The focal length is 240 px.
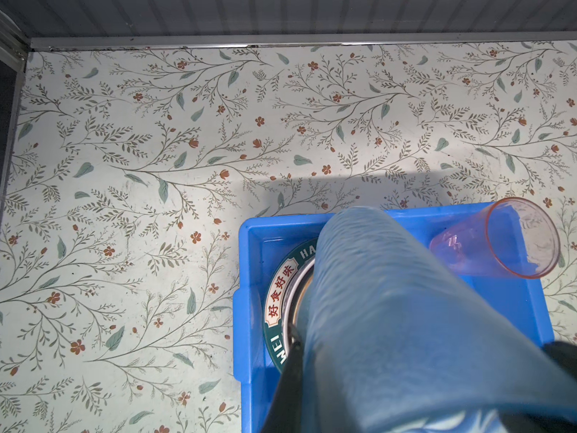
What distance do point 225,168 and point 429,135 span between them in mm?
368

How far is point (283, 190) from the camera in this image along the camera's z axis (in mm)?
408

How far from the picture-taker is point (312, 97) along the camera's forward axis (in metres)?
0.44

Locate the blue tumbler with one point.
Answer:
(394,318)

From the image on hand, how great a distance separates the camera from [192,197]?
409 millimetres

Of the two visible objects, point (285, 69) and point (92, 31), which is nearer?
point (285, 69)

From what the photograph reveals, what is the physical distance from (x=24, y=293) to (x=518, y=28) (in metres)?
1.01

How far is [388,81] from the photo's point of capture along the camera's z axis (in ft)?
1.46

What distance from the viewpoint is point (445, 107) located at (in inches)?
17.06

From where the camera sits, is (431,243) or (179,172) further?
(179,172)

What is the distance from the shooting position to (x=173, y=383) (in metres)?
0.36

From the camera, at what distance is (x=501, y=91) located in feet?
1.44

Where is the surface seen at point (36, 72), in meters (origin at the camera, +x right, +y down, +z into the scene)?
(-0.429, -0.231, 0.458)

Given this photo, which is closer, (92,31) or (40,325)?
(40,325)

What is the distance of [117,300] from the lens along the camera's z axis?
1.249 feet

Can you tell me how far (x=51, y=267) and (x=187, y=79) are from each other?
0.35 m

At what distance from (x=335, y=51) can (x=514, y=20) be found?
0.39 m

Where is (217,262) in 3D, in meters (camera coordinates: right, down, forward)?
(-0.107, 0.067, 0.388)
